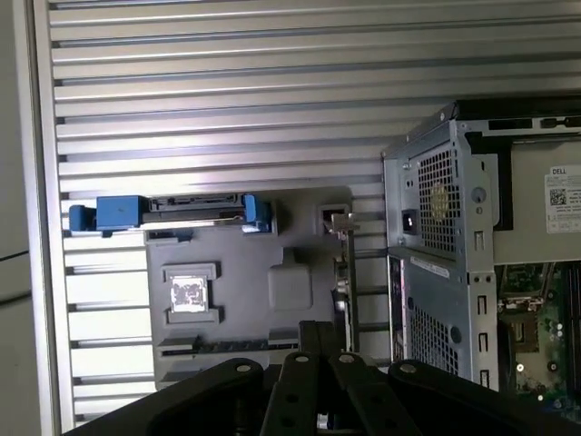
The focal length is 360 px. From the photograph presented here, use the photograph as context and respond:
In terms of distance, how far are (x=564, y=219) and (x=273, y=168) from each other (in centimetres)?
25.1

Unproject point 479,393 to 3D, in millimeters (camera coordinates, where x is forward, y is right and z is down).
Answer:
(94, 50, 46)

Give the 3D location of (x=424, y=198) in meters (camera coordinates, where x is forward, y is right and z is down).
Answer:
(0.307, 0.114, -0.020)

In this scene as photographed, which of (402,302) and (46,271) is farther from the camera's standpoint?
(46,271)

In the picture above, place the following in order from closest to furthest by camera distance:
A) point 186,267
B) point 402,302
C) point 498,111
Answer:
1. point 498,111
2. point 402,302
3. point 186,267

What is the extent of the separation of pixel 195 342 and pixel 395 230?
0.234 meters

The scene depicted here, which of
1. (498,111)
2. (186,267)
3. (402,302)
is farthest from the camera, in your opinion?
(186,267)

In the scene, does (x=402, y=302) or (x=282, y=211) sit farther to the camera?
(x=282, y=211)

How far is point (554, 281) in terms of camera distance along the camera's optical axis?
0.370m

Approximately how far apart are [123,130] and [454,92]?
351mm

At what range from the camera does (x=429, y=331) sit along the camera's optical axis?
27.0 cm

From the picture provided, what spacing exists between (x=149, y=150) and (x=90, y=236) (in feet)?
0.363

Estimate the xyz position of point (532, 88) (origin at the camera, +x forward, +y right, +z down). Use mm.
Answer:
(374, 255, -140)

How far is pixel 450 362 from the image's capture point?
23.8 centimetres

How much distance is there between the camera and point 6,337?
1.187 meters

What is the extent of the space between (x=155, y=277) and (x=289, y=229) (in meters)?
0.147

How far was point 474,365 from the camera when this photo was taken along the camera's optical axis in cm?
21.0

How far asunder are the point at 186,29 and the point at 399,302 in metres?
0.352

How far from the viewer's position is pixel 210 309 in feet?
1.194

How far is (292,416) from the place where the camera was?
0.265 ft

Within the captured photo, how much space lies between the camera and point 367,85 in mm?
376

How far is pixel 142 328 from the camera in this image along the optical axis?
1.241ft

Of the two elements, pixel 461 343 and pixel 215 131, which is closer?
pixel 461 343
